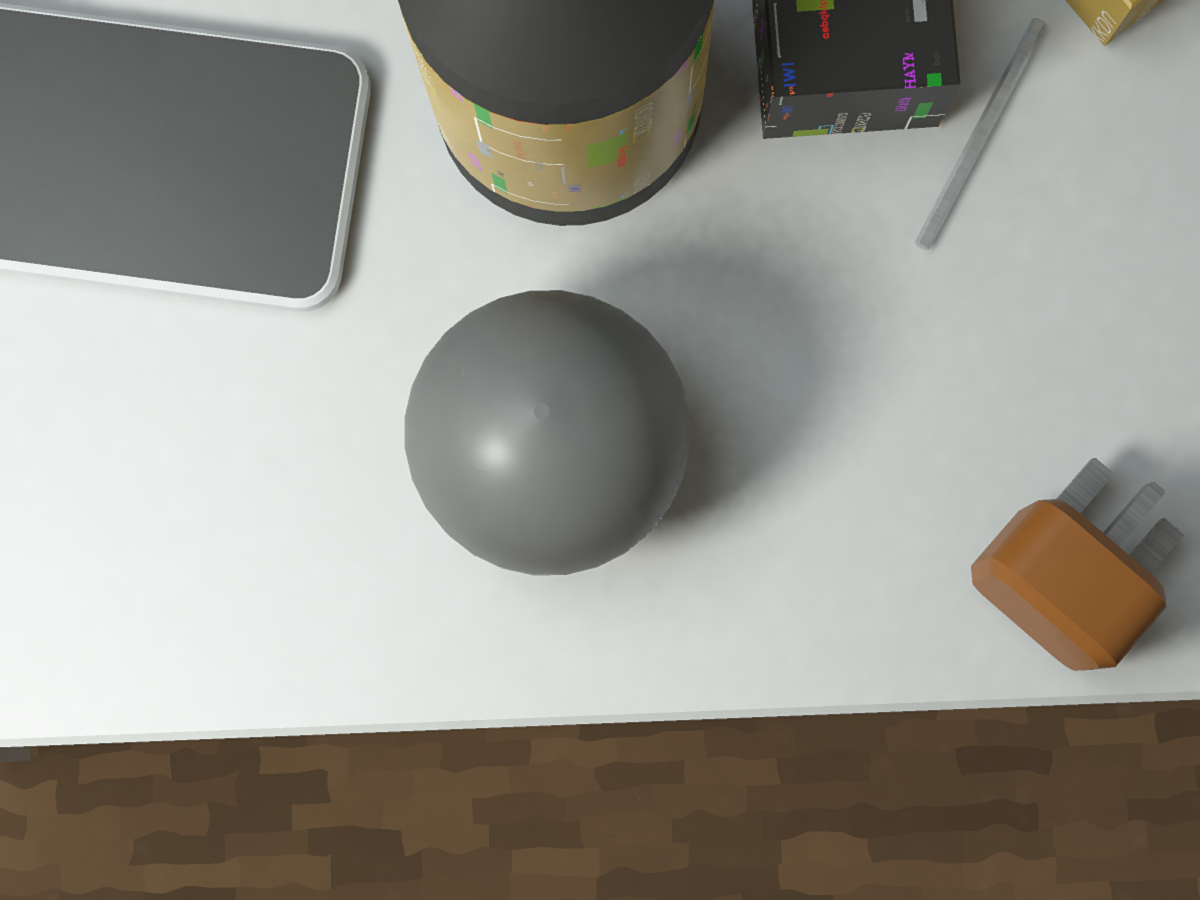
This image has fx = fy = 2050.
1. In this picture, how far from the camera is the plug at <1078, 573>? (in m)
0.464 metres
2. Answer this for the image: point <444, 814> closer to the camera than the ball at <547, 432>? Write 1 for yes and 0 for no.
0
3. Along the camera's optical axis, how much farther is point <783, 887> than point <865, 380>? (in m)
0.833 metres
4. Give me the depth of point <147, 60>. (in m)
0.517 metres
5. Is point <506, 194> out past 1 metre from the camera? Write 1 for yes and 0 for no.
0
6. Checking: how far is point <425, 572> from my camera right now? (in m)
0.508 metres
7. What is the distance between the ball at <547, 432> and point <506, 194>, measured point to point? (in m)
0.082 metres
